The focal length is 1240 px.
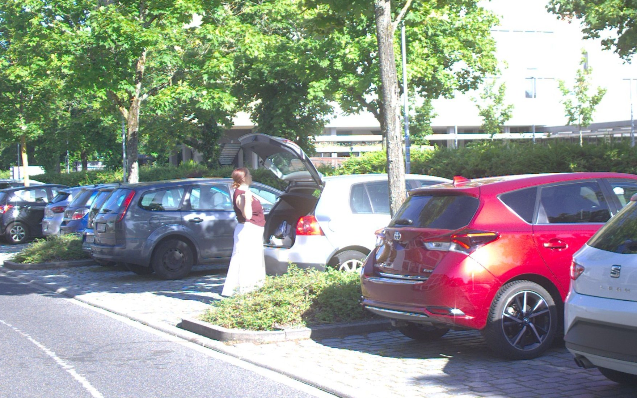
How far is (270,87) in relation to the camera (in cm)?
4133

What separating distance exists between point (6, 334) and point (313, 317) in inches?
136

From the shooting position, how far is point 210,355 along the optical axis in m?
11.6

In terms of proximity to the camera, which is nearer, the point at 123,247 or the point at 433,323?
the point at 433,323

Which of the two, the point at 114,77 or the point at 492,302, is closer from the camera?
the point at 492,302

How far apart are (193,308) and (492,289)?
6226mm

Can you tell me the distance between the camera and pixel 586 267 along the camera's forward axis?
26.6 ft

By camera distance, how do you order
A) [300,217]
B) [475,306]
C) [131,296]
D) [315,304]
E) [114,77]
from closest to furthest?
[475,306], [315,304], [300,217], [131,296], [114,77]

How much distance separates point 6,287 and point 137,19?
20.4 ft

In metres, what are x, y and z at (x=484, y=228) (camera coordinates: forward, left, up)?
(9.89, -1.32, -0.23)

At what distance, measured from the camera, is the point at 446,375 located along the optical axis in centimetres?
964

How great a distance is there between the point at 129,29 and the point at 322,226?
9302mm

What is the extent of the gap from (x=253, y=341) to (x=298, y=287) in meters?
1.12

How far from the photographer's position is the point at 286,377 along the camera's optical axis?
9938 millimetres

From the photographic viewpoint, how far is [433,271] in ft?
33.0

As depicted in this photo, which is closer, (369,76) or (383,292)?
(383,292)

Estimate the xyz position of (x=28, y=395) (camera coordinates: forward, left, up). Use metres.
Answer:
(9.19, 2.15, -1.45)

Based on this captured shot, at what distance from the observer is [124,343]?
12.4 metres

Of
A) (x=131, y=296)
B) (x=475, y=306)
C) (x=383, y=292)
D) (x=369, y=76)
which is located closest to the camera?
(x=475, y=306)

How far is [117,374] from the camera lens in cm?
1027

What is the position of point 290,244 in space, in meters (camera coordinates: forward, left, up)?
(14.97, 0.34, -0.55)

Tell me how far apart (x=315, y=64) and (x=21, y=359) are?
74.5ft

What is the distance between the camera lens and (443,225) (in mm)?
10252
